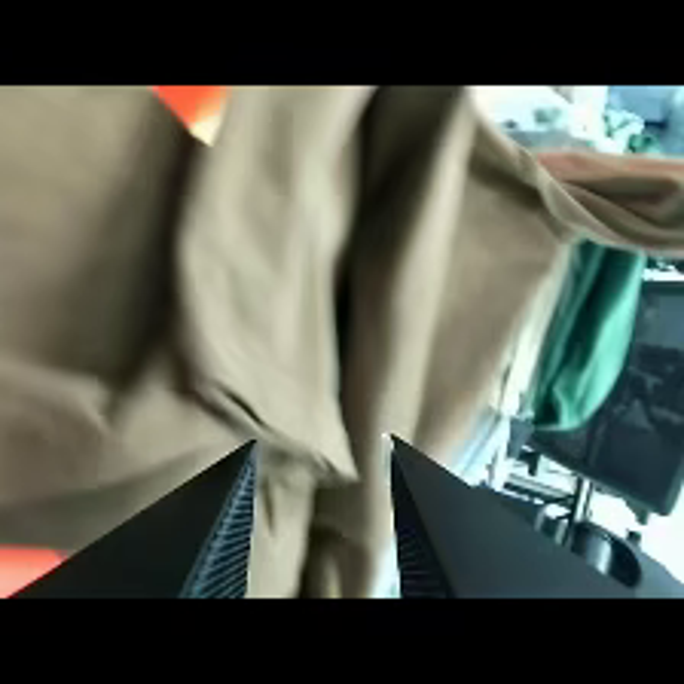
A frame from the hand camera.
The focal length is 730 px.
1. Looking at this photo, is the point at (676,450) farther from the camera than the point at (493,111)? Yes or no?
yes
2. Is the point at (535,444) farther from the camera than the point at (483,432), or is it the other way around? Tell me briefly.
The point at (535,444) is more distant.
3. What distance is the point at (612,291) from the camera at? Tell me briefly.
Looks like 75.8 cm.
